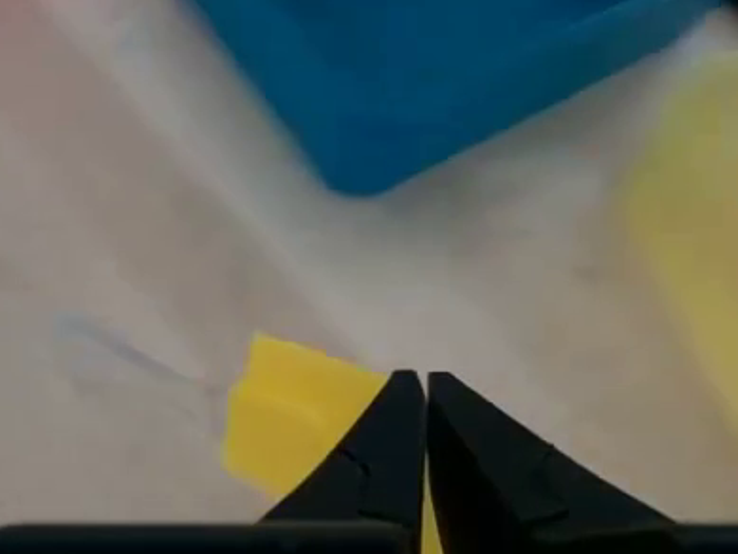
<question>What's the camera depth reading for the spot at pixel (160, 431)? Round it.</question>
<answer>21 cm</answer>
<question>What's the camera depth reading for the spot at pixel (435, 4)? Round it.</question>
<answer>32 cm</answer>
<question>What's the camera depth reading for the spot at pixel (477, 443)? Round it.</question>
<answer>8 cm</answer>
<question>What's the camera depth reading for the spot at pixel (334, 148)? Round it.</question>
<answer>21 cm</answer>
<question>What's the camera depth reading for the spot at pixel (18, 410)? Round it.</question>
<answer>20 cm</answer>
